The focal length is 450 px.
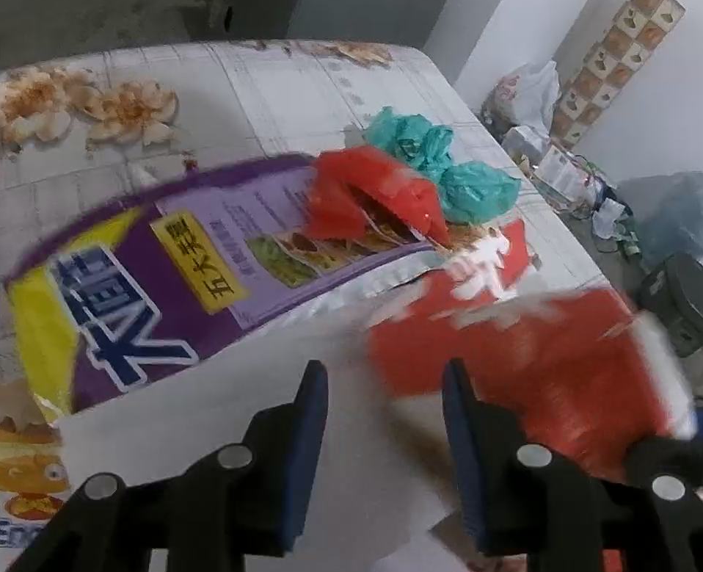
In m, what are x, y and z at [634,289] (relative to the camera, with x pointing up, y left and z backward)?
(-0.020, -0.892, -1.225)

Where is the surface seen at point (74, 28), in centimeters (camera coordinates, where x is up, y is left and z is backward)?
(85.2, 97.2, -113.3)

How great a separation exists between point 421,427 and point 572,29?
5.861 ft

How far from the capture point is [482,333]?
0.480ft

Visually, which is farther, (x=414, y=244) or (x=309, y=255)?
(x=414, y=244)

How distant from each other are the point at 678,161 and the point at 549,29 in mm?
680

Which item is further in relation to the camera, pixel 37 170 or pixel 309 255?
pixel 37 170

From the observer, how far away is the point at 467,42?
4.024 ft

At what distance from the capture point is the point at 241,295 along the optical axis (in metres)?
0.171

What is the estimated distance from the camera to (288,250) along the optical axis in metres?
0.192

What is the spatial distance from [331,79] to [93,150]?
0.224 metres

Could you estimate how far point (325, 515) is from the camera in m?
0.135

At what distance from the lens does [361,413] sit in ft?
0.513

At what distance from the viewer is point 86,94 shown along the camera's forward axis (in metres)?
0.273

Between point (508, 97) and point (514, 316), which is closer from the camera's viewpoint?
point (514, 316)

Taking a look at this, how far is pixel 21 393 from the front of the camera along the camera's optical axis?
0.162m

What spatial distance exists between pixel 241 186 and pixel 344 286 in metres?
0.071

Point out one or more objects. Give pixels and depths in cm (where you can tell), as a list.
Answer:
- patterned box (622, 53): 116.8 cm
- water jug (687, 214)
- teal plastic bag (445, 163): 29.6 cm
- crumpled red wrapper (379, 173): 23.1 cm
- white sheet (210, 404)
- grey cabinet (312, 1): 83.3 cm
